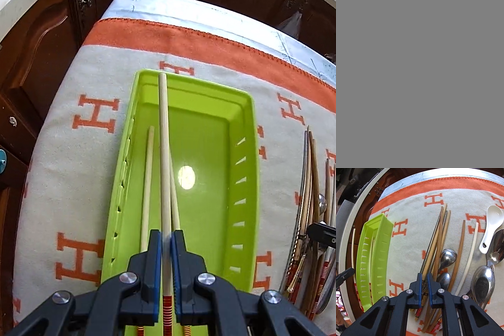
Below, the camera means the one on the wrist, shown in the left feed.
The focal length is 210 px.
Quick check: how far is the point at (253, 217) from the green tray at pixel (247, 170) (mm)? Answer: about 45 mm
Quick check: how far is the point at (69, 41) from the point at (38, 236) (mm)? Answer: about 443 mm
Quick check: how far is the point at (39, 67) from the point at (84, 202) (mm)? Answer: about 298 mm
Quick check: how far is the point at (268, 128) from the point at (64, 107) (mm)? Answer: about 249 mm
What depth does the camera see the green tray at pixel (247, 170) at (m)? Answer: about 0.190 m
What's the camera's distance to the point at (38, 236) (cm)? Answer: about 16.9 cm
